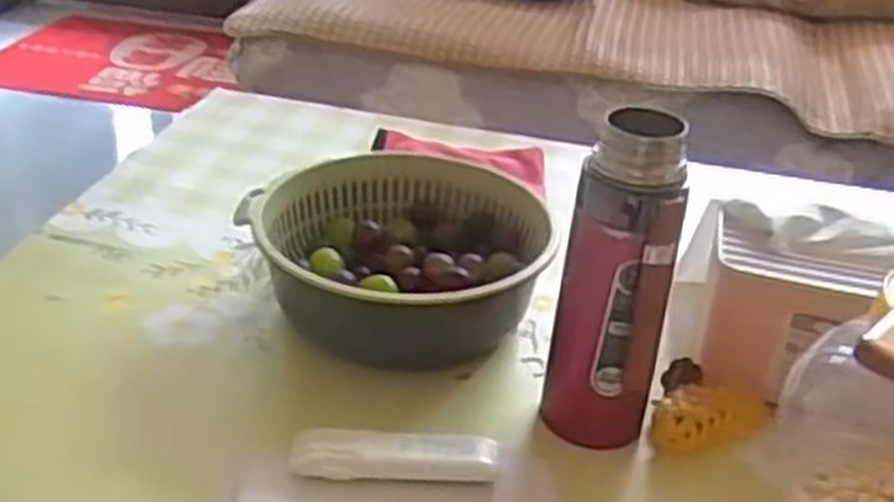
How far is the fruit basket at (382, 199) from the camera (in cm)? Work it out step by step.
Endpoints: (233, 219), (555, 221)
Physical span ≈ 25.7 cm
Apparent span = √((555 - 233)² + (221 - 219)²) = 322 px
Focal length ≈ 990 px
Depth = focal length · physical span / apparent span = 990 · 25.7 / 322 = 79.0 cm
